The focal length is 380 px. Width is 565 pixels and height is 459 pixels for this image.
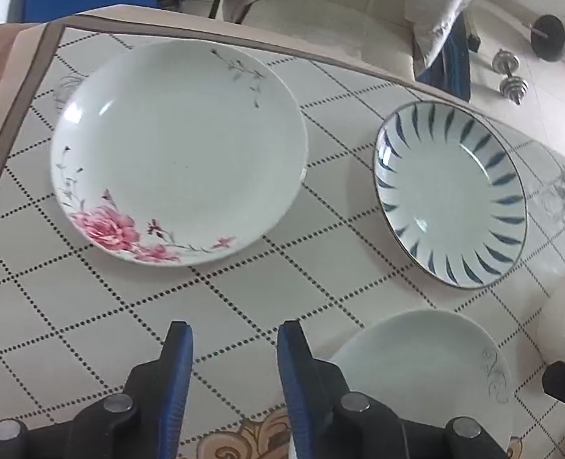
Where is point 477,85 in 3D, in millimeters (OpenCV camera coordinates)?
(855, -604, 1367)

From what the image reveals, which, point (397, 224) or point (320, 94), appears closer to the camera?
point (397, 224)

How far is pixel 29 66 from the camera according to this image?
291 millimetres

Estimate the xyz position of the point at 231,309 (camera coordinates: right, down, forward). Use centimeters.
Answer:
(-3.7, 5.9, 26.9)

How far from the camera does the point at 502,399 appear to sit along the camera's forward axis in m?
0.248

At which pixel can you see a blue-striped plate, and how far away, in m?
(449, 197), 0.329 m

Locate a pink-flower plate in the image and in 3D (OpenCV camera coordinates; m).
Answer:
(181,154), at (-0.082, -0.061, 0.294)

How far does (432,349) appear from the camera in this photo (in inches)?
10.28

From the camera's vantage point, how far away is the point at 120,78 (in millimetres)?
294

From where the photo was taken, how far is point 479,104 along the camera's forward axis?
1331 mm

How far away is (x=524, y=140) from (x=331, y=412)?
44.4 cm

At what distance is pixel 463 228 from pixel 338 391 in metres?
0.290

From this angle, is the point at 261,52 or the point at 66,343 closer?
the point at 66,343

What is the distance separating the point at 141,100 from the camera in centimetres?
30.2

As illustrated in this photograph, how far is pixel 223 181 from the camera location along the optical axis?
294mm

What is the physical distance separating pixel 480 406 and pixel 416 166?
0.219 metres

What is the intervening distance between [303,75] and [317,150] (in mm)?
81

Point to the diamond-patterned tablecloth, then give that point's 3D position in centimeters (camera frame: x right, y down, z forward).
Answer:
(83,307), at (-14.8, 5.9, 24.8)

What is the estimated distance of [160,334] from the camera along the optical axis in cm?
25.4

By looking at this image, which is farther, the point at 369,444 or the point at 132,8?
the point at 132,8
